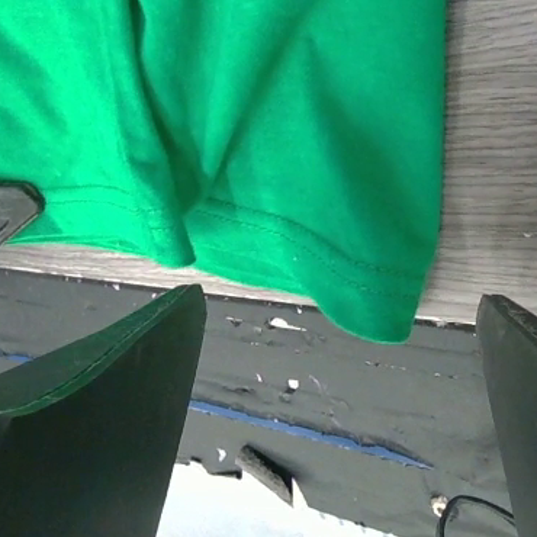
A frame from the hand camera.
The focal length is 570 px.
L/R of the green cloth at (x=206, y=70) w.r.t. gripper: left
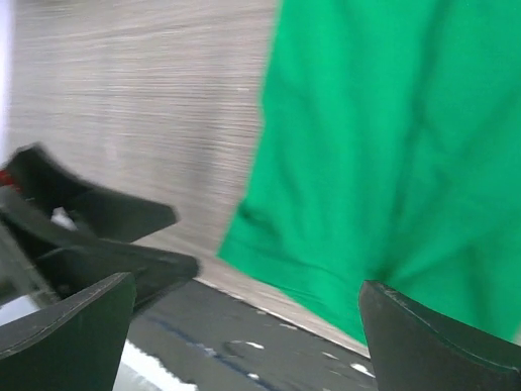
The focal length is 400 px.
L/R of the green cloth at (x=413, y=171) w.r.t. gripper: right
